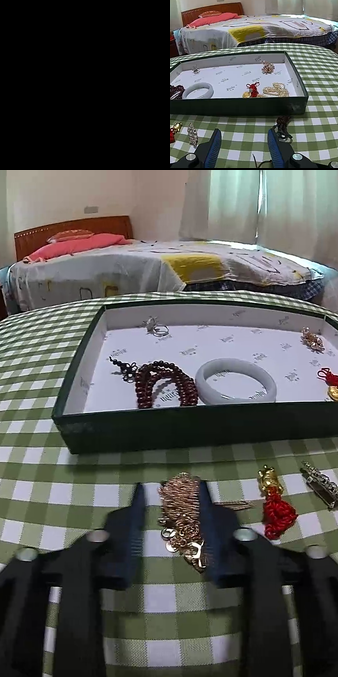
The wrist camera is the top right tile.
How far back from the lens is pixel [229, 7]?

Roughly 254.5cm from the viewpoint.

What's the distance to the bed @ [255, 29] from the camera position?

Looks like 70.8cm.

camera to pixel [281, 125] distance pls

Close to 16.6cm.

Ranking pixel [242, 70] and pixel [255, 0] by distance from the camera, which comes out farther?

Pixel [255, 0].

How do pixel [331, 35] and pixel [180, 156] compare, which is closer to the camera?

That would be pixel [180, 156].

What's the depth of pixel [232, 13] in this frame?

About 220.9cm.

